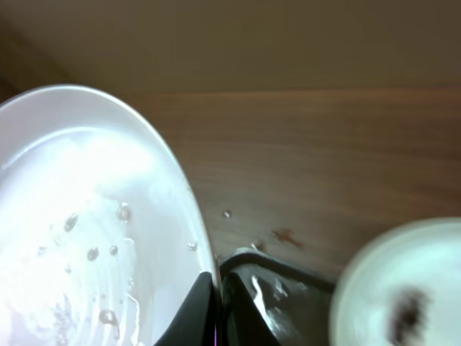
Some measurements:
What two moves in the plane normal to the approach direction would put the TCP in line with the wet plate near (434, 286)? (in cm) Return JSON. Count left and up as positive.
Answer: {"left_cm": -17, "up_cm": -11}
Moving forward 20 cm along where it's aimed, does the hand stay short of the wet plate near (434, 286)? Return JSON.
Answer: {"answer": false}
